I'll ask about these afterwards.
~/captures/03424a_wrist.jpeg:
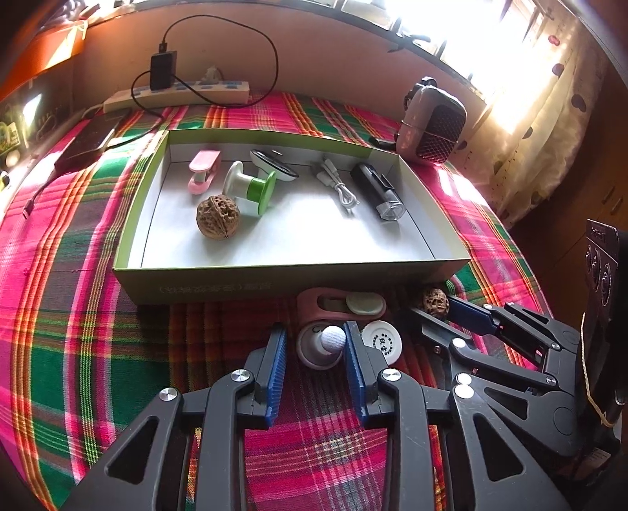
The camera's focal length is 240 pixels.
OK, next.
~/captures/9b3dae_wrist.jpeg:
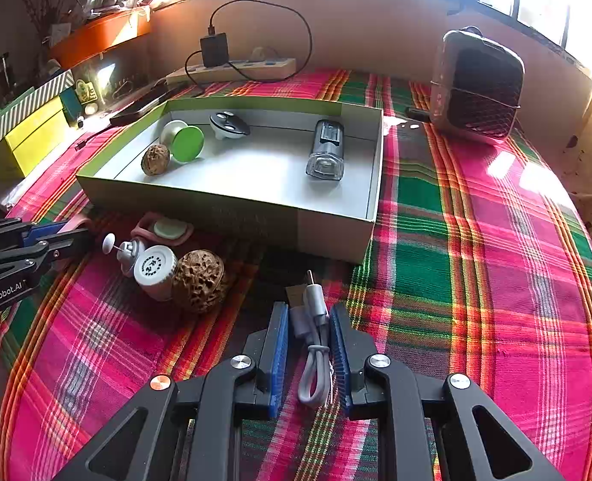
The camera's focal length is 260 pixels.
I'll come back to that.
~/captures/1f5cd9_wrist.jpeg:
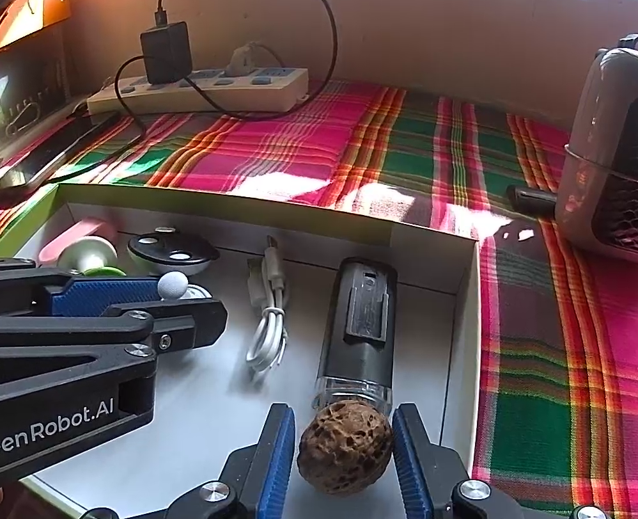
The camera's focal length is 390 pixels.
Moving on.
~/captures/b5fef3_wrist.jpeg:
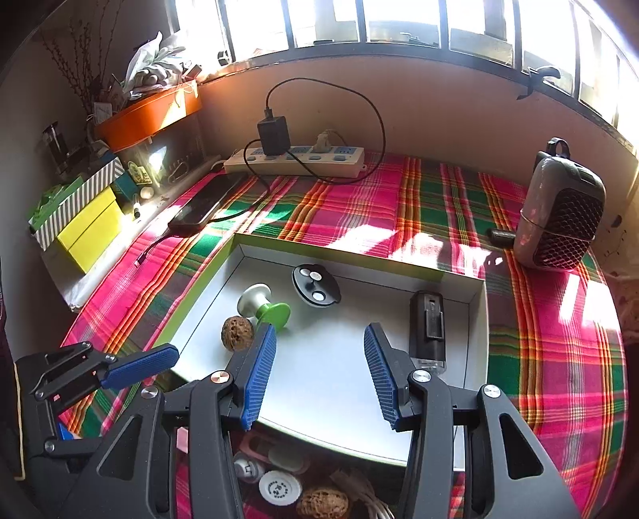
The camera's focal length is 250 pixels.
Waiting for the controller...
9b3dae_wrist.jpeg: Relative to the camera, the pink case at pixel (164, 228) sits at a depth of 5.5 inches.
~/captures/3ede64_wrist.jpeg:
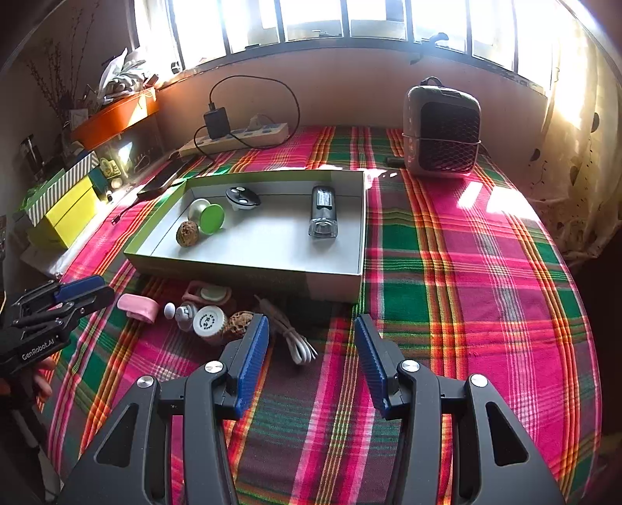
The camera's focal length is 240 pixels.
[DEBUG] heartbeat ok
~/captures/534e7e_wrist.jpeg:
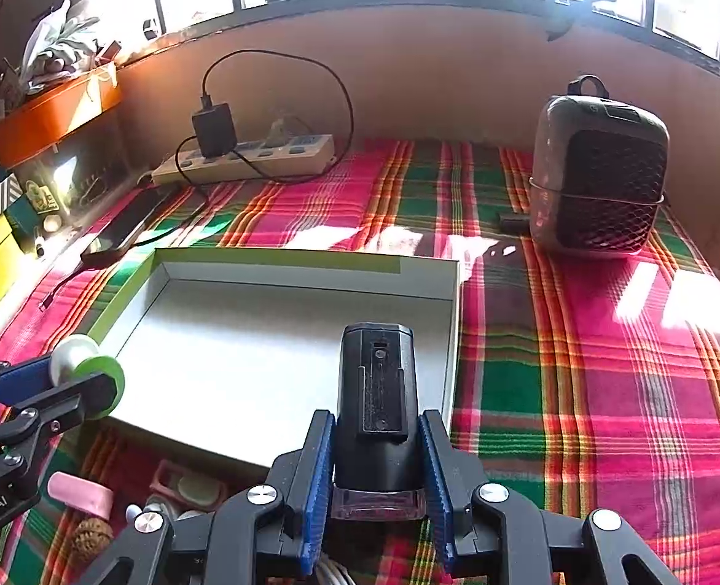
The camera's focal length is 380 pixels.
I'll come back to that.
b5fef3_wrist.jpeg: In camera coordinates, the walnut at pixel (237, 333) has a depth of 7.0 inches.
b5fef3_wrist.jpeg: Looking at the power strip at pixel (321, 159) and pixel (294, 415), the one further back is the power strip at pixel (321, 159).
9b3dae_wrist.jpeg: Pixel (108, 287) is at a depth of 5.5 inches.
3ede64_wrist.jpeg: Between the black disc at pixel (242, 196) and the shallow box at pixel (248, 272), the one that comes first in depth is the shallow box.
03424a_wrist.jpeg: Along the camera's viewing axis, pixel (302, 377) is 4.7 inches out.
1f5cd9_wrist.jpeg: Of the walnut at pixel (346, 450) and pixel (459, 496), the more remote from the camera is the walnut at pixel (346, 450).
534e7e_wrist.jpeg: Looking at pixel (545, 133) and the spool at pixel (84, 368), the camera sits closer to the spool at pixel (84, 368).
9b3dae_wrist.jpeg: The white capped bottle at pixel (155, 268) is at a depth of 5.0 inches.
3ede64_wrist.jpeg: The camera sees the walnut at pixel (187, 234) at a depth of 9.0 inches.
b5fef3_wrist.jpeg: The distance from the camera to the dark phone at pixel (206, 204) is 13.4 inches.
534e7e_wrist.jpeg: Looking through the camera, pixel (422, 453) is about 4.1 inches away.
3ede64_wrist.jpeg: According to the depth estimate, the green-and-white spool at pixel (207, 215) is 9.5 inches from the camera.
